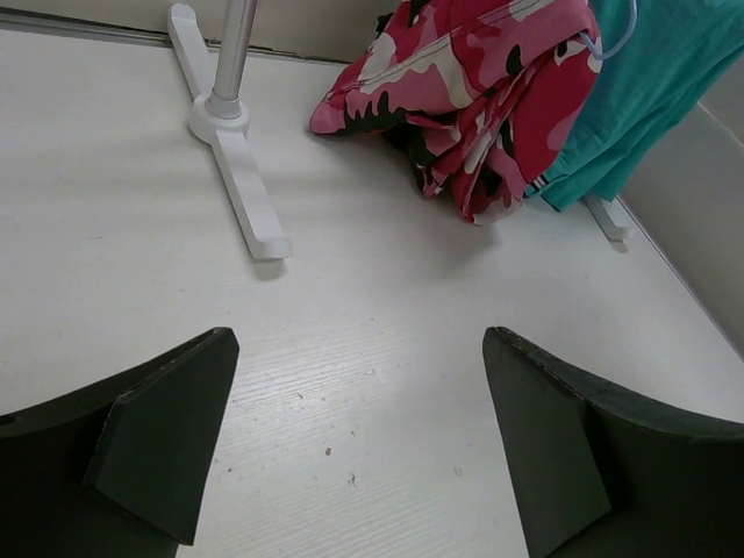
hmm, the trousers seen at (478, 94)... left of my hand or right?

right

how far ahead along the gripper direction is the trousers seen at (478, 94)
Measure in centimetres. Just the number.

32.2

